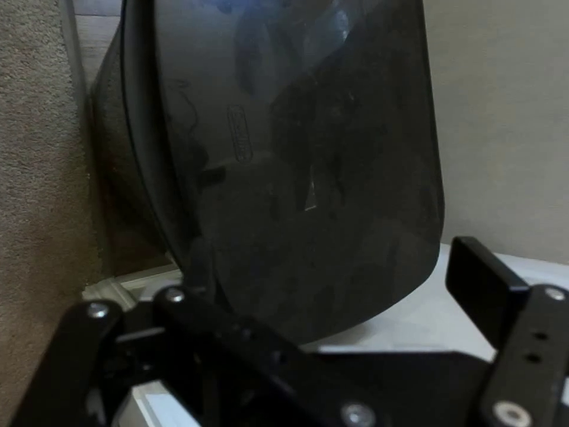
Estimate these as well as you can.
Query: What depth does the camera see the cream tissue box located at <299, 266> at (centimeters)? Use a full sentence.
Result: I can't see the cream tissue box here.
Query: For this image, determine the depth of the spot at <513, 74>. [centimeters] Use a full sentence.
Result: The camera sees the spot at <513, 74> at a depth of 72.3 cm.
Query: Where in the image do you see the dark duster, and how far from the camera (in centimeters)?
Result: I can't find the dark duster in this picture.
Query: Are the camera and the spot at <498, 204> less than 100 cm apart?
Result: yes
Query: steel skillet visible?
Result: no
